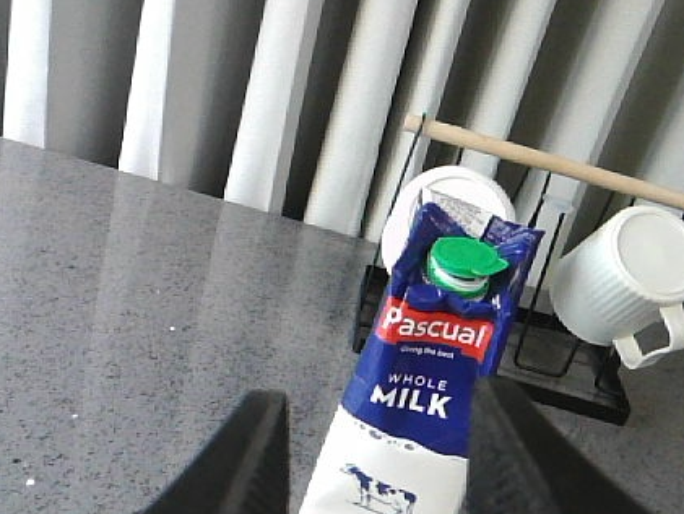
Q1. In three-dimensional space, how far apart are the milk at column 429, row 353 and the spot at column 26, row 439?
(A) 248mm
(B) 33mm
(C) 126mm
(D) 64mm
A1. A

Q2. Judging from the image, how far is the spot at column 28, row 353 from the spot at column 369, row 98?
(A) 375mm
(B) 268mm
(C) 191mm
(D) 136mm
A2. A

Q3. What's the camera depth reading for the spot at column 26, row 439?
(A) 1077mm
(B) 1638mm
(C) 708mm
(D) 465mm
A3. D

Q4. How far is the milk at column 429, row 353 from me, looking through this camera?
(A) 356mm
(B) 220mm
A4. A

